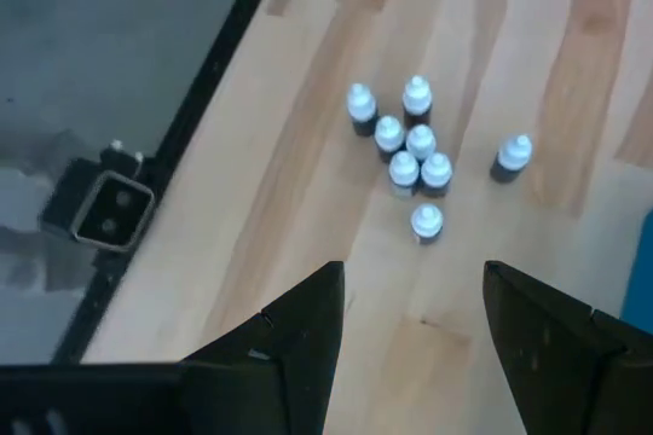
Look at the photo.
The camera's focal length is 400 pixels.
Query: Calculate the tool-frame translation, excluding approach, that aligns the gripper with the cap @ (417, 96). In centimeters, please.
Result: 0.9 cm to the right / 4.1 cm up.
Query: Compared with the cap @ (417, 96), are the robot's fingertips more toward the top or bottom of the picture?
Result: Bottom.
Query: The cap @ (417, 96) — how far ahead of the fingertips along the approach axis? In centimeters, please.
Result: 15.1 cm.
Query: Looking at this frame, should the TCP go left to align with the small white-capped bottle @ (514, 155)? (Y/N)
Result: N.
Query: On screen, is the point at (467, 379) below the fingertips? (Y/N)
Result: Y.
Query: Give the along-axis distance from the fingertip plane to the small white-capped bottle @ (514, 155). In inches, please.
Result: 5.0 in.
